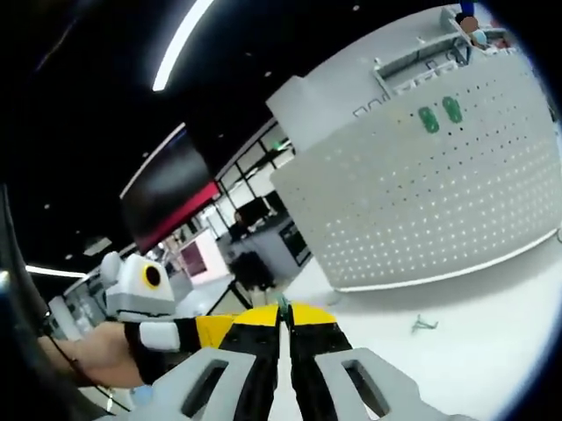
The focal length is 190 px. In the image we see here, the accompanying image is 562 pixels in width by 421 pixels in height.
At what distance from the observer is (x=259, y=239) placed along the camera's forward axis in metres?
2.61

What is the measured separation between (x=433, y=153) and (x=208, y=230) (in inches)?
31.34

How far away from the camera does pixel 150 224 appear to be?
0.71 m

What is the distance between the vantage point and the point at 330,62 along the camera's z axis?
6.629 feet

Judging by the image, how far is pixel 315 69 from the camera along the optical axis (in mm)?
2167

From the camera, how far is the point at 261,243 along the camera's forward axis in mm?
2623

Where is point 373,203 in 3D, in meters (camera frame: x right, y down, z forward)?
(0.171, -0.028, 0.328)

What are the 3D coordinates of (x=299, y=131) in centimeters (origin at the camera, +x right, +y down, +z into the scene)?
(23.9, -134.2, 266.3)

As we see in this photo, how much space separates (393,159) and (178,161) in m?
0.71

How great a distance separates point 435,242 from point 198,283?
38.83 inches

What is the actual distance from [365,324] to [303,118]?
2.85 meters

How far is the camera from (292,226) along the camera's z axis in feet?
8.57

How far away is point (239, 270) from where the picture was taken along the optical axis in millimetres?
2797

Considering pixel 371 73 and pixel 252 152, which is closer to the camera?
pixel 371 73

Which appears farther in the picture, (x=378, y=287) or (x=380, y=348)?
(x=378, y=287)

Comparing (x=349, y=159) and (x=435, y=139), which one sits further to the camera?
(x=349, y=159)

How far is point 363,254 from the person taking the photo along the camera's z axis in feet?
1.29
